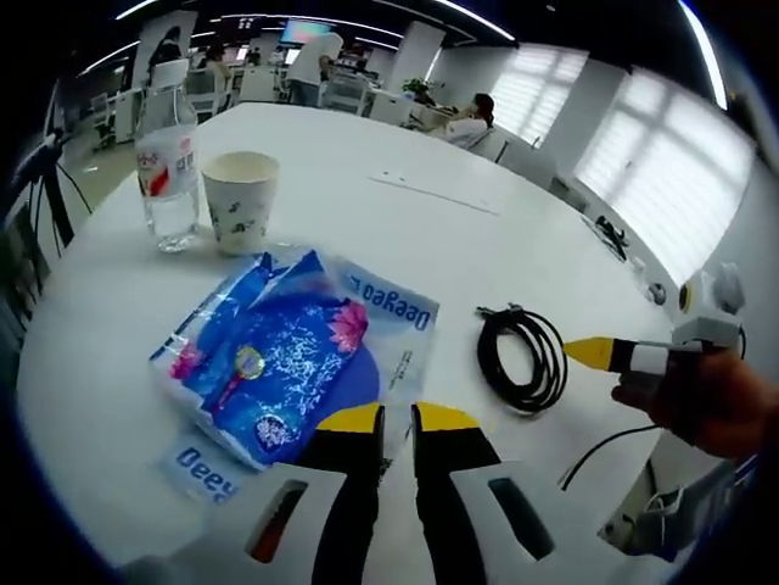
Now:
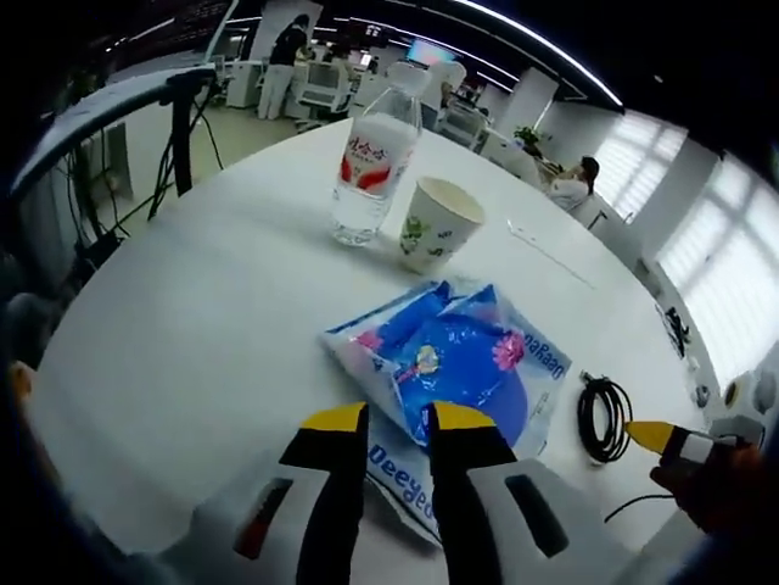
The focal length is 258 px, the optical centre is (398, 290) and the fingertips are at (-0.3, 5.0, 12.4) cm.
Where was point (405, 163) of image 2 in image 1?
[185, 154]
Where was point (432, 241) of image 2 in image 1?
[229, 219]
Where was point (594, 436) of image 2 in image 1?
[510, 382]
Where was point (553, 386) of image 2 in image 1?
[419, 340]
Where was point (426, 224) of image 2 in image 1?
[216, 205]
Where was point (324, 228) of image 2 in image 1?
[155, 243]
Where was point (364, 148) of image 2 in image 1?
[143, 159]
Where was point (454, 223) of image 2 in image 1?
[239, 192]
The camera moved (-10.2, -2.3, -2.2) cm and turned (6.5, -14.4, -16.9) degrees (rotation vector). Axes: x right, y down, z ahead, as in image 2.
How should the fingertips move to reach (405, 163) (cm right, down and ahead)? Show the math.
In image 1: (185, 154)
Lens distortion: too large to triangulate
Depth: about 20.0 cm
Right of the camera: about 0.7 cm
Down from the camera: about -10.7 cm
From the fingertips = (right, down, depth) - fingertips = (0.7, -10.7, 20.0) - (-0.3, 5.0, 12.4) = (1.0, -15.7, 7.6) cm
Between the fingers? no
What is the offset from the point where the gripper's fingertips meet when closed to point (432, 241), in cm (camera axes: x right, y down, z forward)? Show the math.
In image 1: (229, 219)
Lens distortion: too large to triangulate
Depth: about 22.7 cm
Right of the camera = (x - centre x) * depth / focal length = (432 - 398) * 22.7 / 258 = 3.0 cm
Down from the camera = (y - centre y) * depth / focal length = (241 - 290) * 22.7 / 258 = -4.3 cm
From the fingertips = (right, down, depth) - fingertips = (3.0, -4.3, 22.7) - (-0.3, 5.0, 12.4) = (3.3, -9.3, 10.3) cm
Between the fingers? no
